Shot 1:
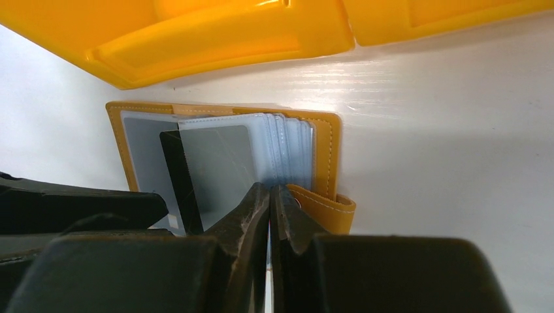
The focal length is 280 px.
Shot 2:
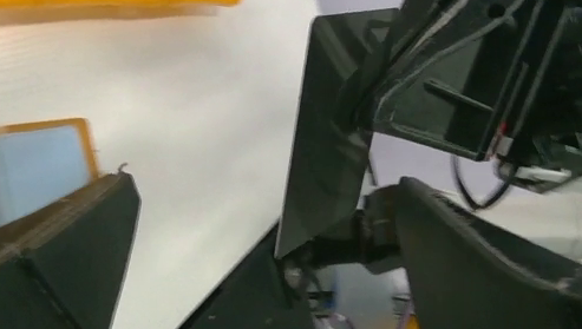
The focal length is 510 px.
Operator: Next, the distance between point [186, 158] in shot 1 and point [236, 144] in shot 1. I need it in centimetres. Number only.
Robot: 4.0
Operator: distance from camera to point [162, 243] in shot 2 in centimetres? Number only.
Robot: 38.0
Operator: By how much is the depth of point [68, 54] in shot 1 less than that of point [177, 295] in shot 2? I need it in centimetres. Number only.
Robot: 27.2
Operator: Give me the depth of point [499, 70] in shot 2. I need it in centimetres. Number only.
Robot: 22.7
